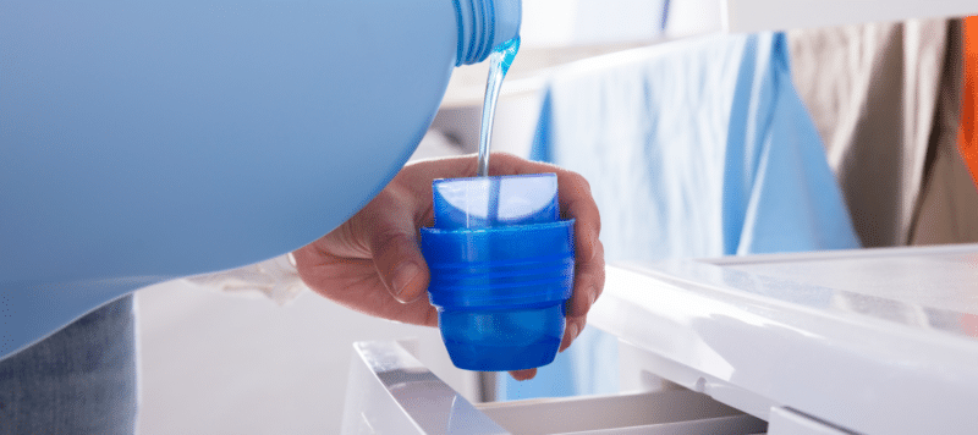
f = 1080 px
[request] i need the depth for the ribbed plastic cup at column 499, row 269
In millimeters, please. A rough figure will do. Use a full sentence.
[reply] From the lens, the ribbed plastic cup at column 499, row 269 is about 433 millimeters away.
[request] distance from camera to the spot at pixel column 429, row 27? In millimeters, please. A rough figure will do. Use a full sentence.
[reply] From the viewpoint of this photo, the spot at pixel column 429, row 27 is 392 millimeters away.
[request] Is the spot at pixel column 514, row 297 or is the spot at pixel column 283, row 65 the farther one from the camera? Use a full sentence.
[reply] Of the spot at pixel column 514, row 297 and the spot at pixel column 283, row 65, the more distant from the viewpoint is the spot at pixel column 514, row 297.
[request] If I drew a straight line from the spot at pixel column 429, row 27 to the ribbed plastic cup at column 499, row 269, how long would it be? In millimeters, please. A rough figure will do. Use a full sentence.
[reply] As the crow flies, the spot at pixel column 429, row 27 to the ribbed plastic cup at column 499, row 269 is 102 millimeters.
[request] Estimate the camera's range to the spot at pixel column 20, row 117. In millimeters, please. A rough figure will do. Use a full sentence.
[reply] The spot at pixel column 20, row 117 is at a depth of 327 millimeters.
